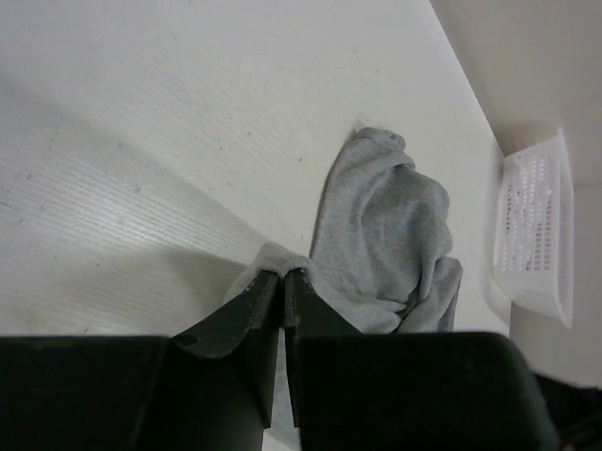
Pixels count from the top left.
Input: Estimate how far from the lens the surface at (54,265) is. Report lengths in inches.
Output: 6.8 in, roughly.
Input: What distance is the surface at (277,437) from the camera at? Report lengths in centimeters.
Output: Estimated at 27.3 cm.
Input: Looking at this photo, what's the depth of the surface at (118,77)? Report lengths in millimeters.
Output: 198 mm from the camera.
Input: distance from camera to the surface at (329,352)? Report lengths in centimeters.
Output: 3.3 cm.
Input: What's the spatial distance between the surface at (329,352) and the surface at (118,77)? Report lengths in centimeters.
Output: Around 21.5 cm, point to point.
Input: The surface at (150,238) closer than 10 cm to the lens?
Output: no
